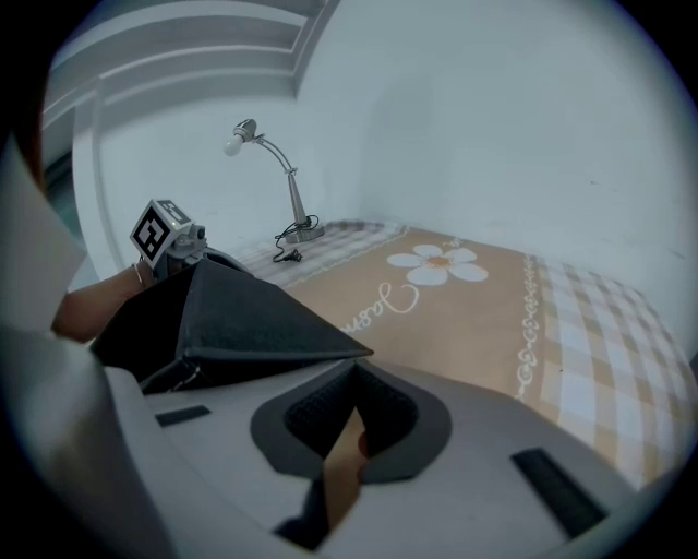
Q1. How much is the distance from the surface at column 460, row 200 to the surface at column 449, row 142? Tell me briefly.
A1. Looks like 143 mm.

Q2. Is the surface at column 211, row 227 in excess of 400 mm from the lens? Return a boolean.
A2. True

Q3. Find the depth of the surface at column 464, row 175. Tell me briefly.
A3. 303 mm or so.

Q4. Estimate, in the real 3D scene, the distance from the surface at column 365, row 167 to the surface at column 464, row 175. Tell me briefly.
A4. Around 316 mm.

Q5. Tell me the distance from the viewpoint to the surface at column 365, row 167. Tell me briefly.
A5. Roughly 491 mm.

